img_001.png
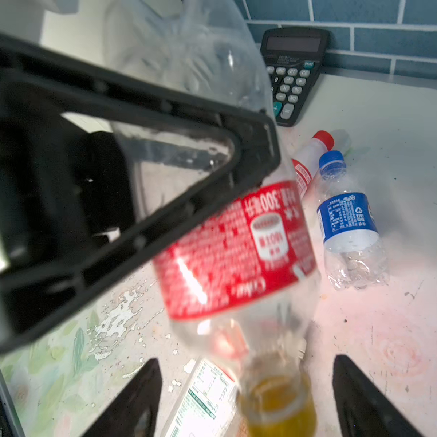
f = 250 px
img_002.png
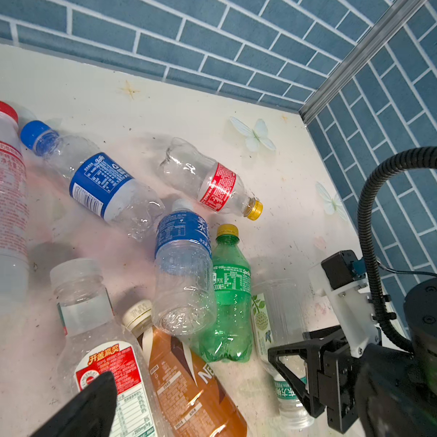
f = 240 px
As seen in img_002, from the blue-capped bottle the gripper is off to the right.
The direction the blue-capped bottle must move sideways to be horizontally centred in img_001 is left.
